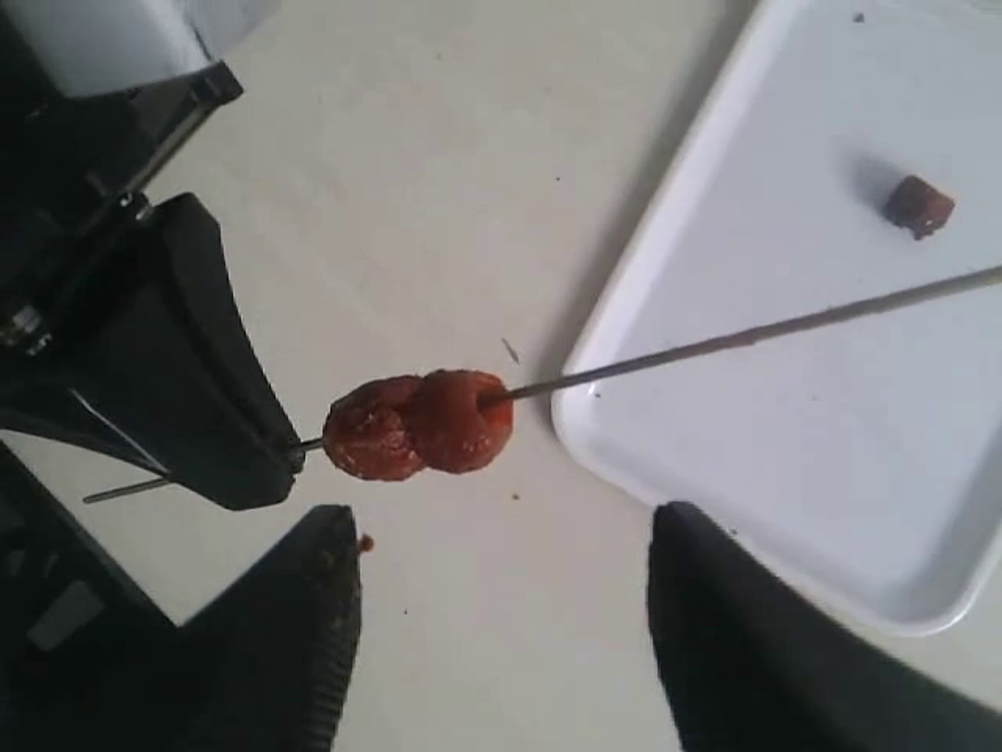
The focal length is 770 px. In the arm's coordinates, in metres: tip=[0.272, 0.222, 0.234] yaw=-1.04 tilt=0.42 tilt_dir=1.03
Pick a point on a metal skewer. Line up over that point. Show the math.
Metal skewer: pixel (752, 332)
Spot straight below the gripper: (601, 423)
Gap right in the picture ~ 0.068 m
Gap up in the picture ~ 0.045 m
Picture right, in the arm's axes = (cos(yaw), sin(yaw)) = (cos(-1.04), sin(-1.04)) = (0.506, -0.862)
Picture up, in the arm's axes = (-sin(yaw), cos(yaw)) = (0.862, 0.506)
Move = gap right * picture right + gap up * picture up = 0.068 * (0.506, -0.862) + 0.045 * (0.862, 0.506) = (0.073, -0.036) m
Goal = tip + move = (0.272, 0.222) + (0.073, -0.036) = (0.345, 0.186) m
Distance to move = sqrt(0.073**2 + (-0.036)**2) = 0.081 m
Lined up before the move (within 0.02 m)? 0.081 >= 0.02, so no
